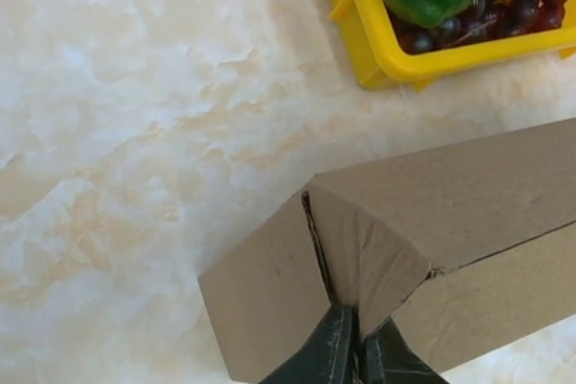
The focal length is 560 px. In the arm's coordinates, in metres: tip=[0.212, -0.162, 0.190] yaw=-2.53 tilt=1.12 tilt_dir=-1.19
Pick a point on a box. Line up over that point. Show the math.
Box: at (478, 242)
Where the gripper would land: (268, 332)
Gap right in the picture: about 0.020 m
Gap up in the picture: about 0.018 m
Picture right, in the arm's axes = (cos(yaw), sin(yaw)) = (cos(-2.53), sin(-2.53)) = (-0.819, -0.574)
Picture up, in the arm's axes = (-sin(yaw), cos(yaw)) = (0.574, -0.819)
Move = gap right * picture right + gap up * picture up = 0.020 * (-0.819, -0.574) + 0.018 * (0.574, -0.819) = (-0.006, -0.026) m
Goal = tip + move = (0.212, -0.162) + (-0.006, -0.026) = (0.206, -0.188) m
Length of the move = sqrt((-0.006)^2 + (-0.026)^2) = 0.027 m
Lined up before the move (within 0.02 m)? 0.027 >= 0.02, so no
